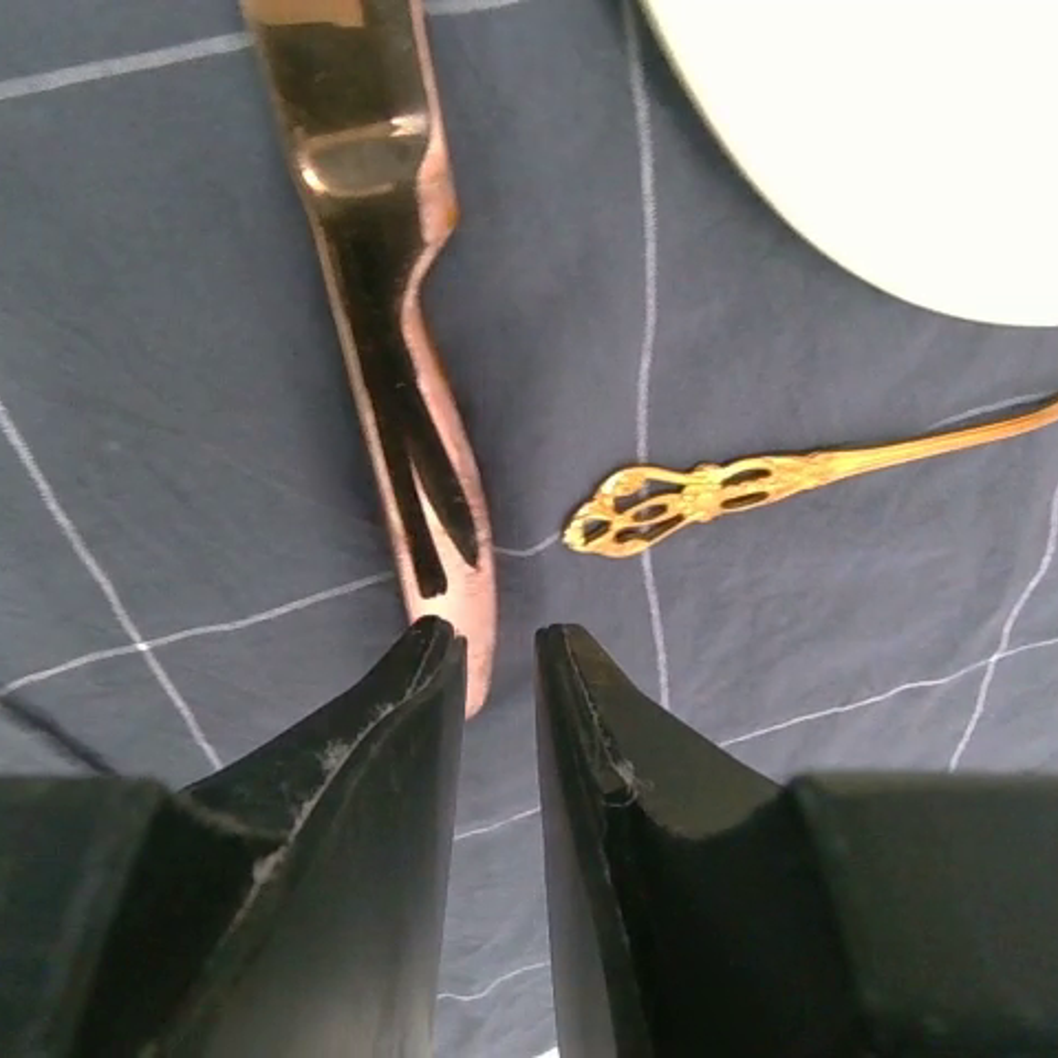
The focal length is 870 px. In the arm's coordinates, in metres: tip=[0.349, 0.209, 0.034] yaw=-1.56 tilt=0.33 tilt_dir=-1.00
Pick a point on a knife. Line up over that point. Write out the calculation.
Knife: at (349, 71)
Going straight down, the gripper lands at: (483, 592)
Offset right in the image ≈ -0.014 m
Offset up in the image ≈ 0.087 m
Image right, in the arm's axes = (cos(yaw), sin(yaw)) = (cos(-1.56), sin(-1.56)) = (0.011, -1.000)
Image up, in the arm's axes = (-sin(yaw), cos(yaw)) = (1.000, 0.011)
Move = offset right × image right + offset up × image up = -0.014 × (0.011, -1.000) + 0.087 × (1.000, 0.011) = (0.087, 0.015) m
Target = tip + move = (0.349, 0.209) + (0.087, 0.015) = (0.436, 0.224) m
Distance to move = √(0.087² + 0.015²) = 0.088 m
Already lined up (within 0.02 m)? 0.088 ≥ 0.02, so no
